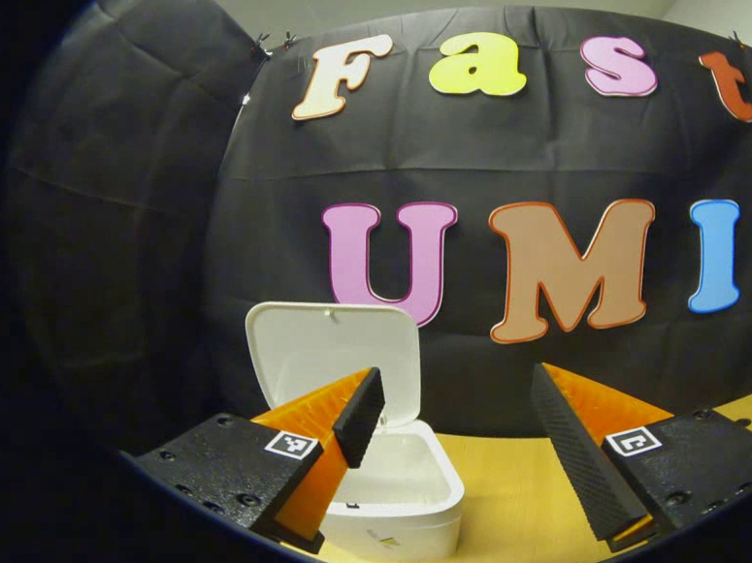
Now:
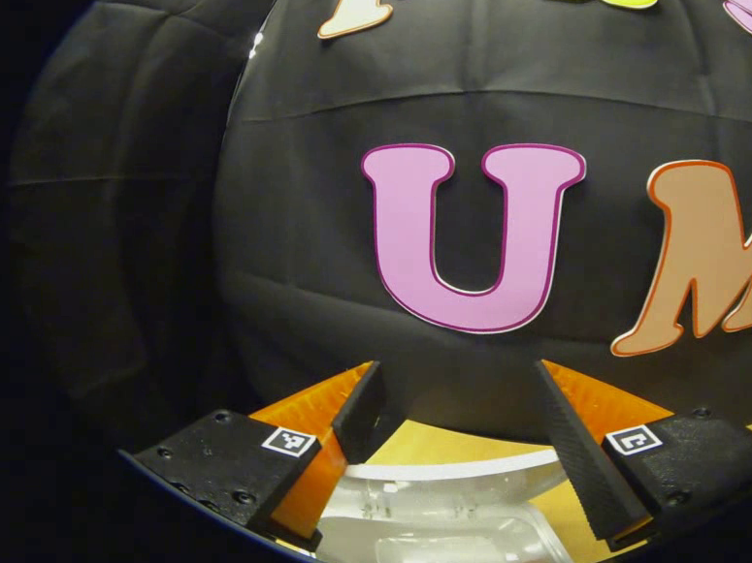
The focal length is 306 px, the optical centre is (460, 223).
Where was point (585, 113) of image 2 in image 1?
[460, 180]
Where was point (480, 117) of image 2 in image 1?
[396, 186]
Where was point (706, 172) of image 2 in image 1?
[534, 210]
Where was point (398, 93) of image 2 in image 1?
[346, 168]
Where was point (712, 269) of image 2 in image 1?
[556, 277]
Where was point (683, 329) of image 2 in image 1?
[548, 323]
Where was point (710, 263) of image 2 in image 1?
[553, 272]
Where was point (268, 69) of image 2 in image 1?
[251, 136]
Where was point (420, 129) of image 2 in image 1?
[360, 193]
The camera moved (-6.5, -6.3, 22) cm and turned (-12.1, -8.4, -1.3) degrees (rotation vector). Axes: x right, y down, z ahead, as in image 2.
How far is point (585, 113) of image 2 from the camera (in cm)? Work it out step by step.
Match in image 1: (460, 180)
Lens distortion: too large to triangulate
Depth by eye ≈ 33.2 cm
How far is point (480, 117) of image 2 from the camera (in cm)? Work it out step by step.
Match in image 1: (396, 186)
Lens distortion: too large to triangulate
Depth by eye ≈ 37.7 cm
